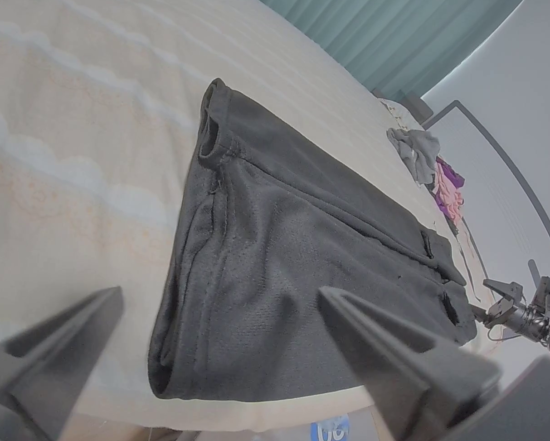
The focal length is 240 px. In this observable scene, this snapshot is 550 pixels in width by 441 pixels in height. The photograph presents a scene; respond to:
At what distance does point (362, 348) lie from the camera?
7.9cm

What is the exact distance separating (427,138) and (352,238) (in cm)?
70.4

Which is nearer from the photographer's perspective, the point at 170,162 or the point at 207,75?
the point at 170,162

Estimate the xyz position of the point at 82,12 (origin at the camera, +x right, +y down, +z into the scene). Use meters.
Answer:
(-0.157, -0.175, 0.106)

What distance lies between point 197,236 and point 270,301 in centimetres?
4.8

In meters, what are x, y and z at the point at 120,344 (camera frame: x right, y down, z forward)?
(-0.055, 0.050, 0.074)

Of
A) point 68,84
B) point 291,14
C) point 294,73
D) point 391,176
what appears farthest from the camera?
point 291,14

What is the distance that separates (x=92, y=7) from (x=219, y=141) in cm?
19.4

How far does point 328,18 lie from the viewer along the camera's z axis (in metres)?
1.207

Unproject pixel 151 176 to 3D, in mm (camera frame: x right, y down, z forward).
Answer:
(-63, -22, 108)

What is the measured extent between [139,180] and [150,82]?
87 mm

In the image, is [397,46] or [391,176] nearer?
[391,176]

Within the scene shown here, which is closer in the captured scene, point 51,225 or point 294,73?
point 51,225

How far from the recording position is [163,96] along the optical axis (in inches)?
5.38

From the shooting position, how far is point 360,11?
3.827 ft

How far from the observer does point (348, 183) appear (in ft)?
0.846

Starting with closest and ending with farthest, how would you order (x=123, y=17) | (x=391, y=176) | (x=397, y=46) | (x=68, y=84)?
(x=68, y=84) → (x=123, y=17) → (x=391, y=176) → (x=397, y=46)

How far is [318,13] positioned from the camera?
1178 millimetres

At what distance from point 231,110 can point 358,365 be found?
171mm

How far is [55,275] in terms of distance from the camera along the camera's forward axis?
62mm

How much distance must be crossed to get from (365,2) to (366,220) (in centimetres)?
170.3

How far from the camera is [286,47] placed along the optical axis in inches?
19.11

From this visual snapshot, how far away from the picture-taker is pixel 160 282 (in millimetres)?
93
